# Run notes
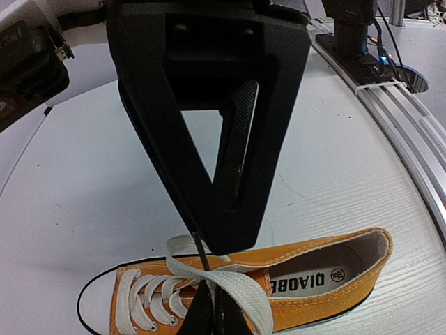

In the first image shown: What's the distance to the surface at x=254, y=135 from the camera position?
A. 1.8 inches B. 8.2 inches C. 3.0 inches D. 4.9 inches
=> C. 3.0 inches
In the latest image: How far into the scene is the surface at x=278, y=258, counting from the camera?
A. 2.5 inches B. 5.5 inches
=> B. 5.5 inches
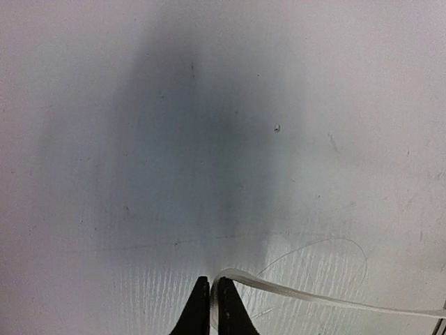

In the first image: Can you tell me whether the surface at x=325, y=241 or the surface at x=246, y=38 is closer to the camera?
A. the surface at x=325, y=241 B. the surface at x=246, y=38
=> B. the surface at x=246, y=38
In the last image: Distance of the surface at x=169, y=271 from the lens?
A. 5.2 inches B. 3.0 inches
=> A. 5.2 inches
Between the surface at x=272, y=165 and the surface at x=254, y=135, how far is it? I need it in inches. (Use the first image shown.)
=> 0.4 inches
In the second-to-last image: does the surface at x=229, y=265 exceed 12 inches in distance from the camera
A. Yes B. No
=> B. No
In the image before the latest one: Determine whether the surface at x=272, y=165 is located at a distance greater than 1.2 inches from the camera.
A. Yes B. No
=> A. Yes
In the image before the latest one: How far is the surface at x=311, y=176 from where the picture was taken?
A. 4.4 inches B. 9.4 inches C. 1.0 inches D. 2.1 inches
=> B. 9.4 inches
